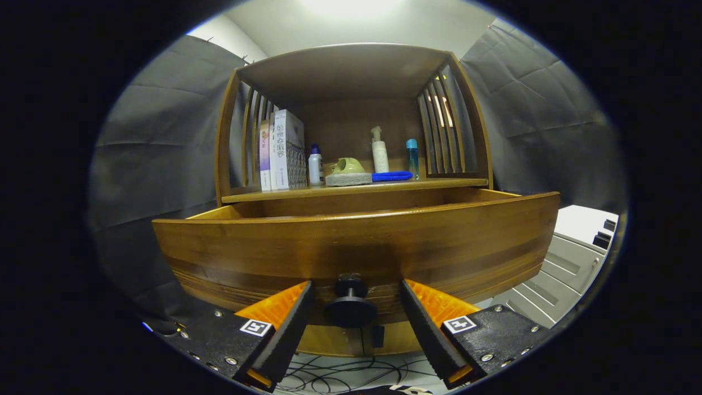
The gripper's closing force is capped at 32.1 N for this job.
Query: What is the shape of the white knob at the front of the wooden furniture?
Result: The knob is black, and it's round
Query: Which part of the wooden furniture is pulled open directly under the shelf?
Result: Drawer
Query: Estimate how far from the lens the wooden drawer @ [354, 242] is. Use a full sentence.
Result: Relative to the camera, the wooden drawer @ [354, 242] sits at a depth of 13.5 centimeters.
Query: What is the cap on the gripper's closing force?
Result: 32.1 N
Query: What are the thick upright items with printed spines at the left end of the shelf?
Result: Books
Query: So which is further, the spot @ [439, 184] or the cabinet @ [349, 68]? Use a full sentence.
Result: Of the spot @ [439, 184] and the cabinet @ [349, 68], the camera is farther from the cabinet.
